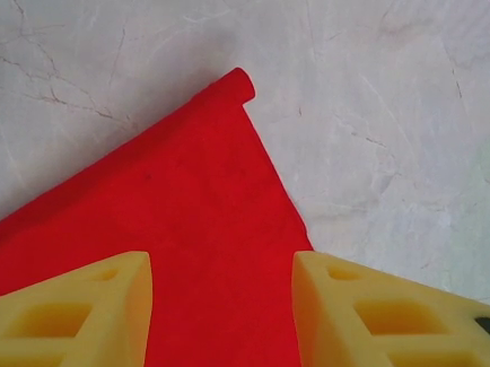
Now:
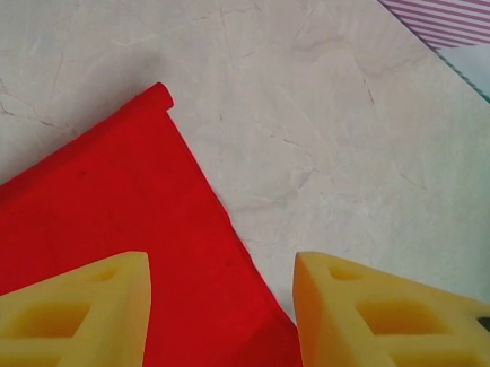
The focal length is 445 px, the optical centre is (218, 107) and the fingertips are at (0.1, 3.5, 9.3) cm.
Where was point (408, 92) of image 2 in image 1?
out of view
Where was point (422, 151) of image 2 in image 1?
out of view
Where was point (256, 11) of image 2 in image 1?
out of view
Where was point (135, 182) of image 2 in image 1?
[205, 186]
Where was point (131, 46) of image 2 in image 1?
[203, 24]
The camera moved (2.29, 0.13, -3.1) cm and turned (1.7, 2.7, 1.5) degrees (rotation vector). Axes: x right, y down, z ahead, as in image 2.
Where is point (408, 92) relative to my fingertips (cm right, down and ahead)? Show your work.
In image 1: out of view, so can't triangulate
Depth by eye ≈ 29.2 cm
Right of the camera = (x - centre x) * depth / focal length = (408 - 218) * 29.2 / 445 = 12.5 cm
Down from the camera = (y - centre y) * depth / focal length = (92 - 107) * 29.2 / 445 = -1.0 cm
From the fingertips = (right, down, depth) - fingertips = (12.5, -1.0, 29.2) - (0.1, 3.5, 9.3) = (12.4, -4.5, 19.9) cm
Would closing now pinch that exact spot? no
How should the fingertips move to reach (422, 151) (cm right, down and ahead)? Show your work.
In image 1: out of view, so can't triangulate
Depth by eye ≈ 30.3 cm
Right of the camera ≈ 14.1 cm
Down from the camera ≈ 3.0 cm
From the fingertips = (right, down, depth) - fingertips = (14.1, 3.0, 30.3) - (0.1, 3.5, 9.3) = (14.0, -0.5, 21.0) cm
Would closing now pinch that exact spot? no
